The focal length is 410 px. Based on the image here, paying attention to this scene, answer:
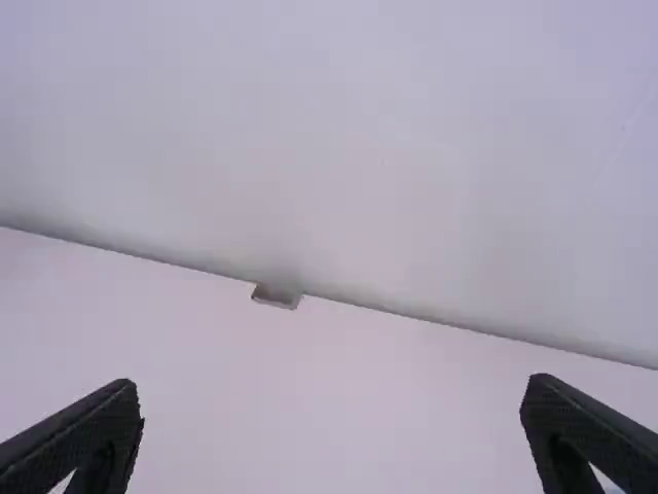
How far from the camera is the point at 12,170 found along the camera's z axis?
1.944ft

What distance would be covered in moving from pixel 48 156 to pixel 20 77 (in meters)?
0.107

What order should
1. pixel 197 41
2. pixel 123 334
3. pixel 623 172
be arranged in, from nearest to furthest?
pixel 623 172 → pixel 197 41 → pixel 123 334

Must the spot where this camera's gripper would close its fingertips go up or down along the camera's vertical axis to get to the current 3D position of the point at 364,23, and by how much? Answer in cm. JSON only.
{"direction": "up", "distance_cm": 23.6}

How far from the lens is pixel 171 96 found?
1.476 ft

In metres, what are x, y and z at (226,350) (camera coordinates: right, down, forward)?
(-0.124, 0.118, 0.482)

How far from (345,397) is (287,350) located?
92mm

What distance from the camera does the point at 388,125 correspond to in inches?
15.90

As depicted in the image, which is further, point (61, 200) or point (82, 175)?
point (61, 200)

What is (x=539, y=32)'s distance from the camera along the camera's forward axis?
0.322 meters

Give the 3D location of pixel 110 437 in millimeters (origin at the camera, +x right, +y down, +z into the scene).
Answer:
(-46, 39, 83)

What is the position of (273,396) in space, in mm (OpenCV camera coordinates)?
(-61, 158, 438)

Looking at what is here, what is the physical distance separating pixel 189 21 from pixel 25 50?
22.6 cm

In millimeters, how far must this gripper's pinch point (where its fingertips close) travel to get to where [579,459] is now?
52

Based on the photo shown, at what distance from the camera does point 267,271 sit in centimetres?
58.0

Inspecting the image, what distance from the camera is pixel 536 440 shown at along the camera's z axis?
0.090m

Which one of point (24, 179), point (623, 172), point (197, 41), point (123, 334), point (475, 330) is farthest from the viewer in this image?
point (24, 179)

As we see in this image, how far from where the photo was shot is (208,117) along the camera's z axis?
1.492 ft

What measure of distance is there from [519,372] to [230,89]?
0.458m

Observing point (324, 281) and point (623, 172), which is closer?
point (623, 172)

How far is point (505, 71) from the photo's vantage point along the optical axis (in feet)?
1.135

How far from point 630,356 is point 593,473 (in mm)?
535

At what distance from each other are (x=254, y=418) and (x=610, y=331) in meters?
0.431

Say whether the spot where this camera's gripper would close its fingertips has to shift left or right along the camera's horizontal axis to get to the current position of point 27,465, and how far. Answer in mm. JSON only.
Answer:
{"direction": "left", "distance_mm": 48}

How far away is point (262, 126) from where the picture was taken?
443 millimetres

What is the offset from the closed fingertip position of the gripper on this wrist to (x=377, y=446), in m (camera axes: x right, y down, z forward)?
(0.047, 0.160, 0.307)

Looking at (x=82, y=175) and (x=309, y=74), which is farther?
(x=82, y=175)
